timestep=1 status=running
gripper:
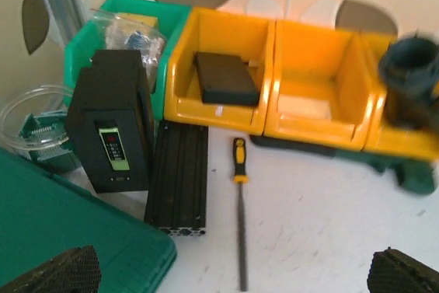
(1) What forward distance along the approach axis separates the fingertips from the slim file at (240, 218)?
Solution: I'd say 0.188 m.
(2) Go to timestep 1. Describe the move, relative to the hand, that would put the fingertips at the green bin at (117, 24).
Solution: Roughly 0.159 m to the left, 0.062 m up and 0.360 m forward.
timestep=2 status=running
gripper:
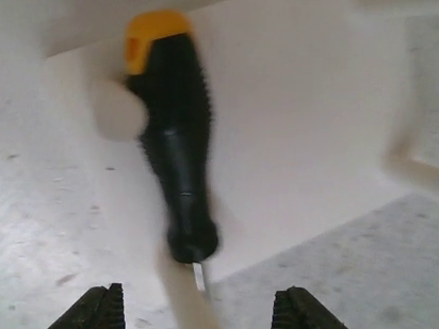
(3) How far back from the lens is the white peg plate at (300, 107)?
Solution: The white peg plate at (300, 107) sits about 0.193 m away.
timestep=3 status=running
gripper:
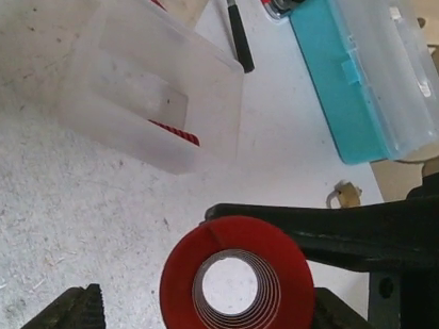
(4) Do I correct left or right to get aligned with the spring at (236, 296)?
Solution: It's right for the spring at (236, 296).
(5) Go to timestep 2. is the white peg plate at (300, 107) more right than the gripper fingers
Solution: Yes.
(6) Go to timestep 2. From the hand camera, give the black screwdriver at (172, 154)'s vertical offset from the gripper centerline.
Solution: Nudge it 0.011 m up.
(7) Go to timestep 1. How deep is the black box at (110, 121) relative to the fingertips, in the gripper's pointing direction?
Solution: It's 0.162 m.
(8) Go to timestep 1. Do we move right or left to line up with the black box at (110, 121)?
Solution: I'd say left.
